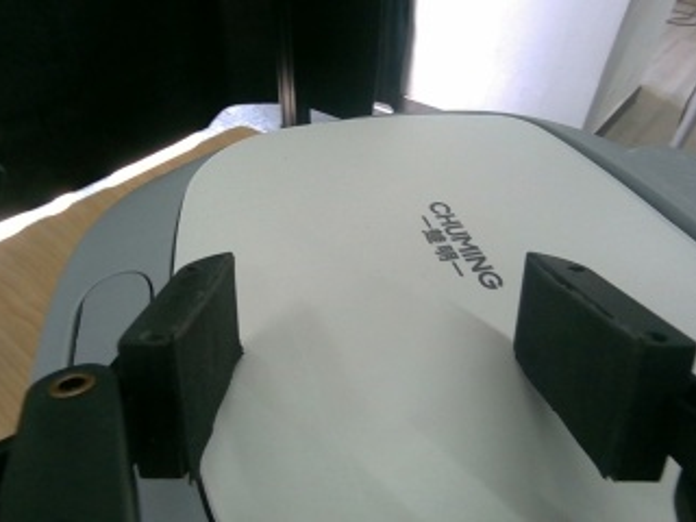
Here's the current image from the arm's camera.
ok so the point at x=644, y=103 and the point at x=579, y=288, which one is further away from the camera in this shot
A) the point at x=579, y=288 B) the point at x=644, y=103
B) the point at x=644, y=103
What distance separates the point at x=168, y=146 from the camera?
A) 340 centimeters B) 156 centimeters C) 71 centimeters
B) 156 centimeters
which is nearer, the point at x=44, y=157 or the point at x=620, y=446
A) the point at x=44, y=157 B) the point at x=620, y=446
B) the point at x=620, y=446
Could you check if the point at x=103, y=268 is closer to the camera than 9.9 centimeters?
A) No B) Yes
A) No
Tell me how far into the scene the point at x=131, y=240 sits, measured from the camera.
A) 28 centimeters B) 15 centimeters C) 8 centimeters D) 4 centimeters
B) 15 centimeters
